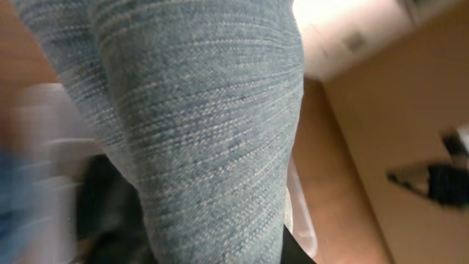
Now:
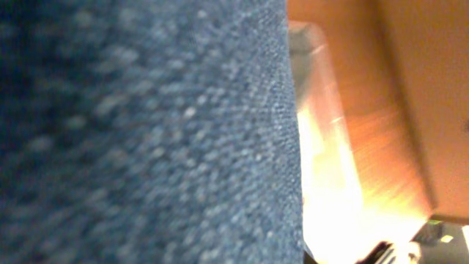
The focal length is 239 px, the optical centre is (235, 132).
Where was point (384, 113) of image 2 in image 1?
[339, 180]
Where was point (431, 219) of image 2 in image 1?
out of view
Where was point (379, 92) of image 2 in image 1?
[333, 162]
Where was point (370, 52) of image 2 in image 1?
[323, 131]
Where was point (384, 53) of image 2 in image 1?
[334, 132]
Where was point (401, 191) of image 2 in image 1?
[363, 253]
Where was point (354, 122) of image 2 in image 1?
[314, 186]
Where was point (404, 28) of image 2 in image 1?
[347, 115]
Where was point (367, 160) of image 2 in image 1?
[327, 221]
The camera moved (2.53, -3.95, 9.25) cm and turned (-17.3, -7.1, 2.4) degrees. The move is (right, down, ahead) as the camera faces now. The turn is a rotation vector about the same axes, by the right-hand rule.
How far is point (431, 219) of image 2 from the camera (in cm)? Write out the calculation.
In image 1: out of view, so can't triangulate
Depth by eye ≈ 80.1 cm
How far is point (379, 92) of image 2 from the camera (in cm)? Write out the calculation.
In image 1: (333, 162)
Lens distortion: small
Without the rotation = (333, 162) rotated by (17.3, 7.1, -2.4) degrees = (371, 84)
Disparity in x = 371 − 379 = -8 px, too small to triangulate
Depth by eye ≈ 72.3 cm
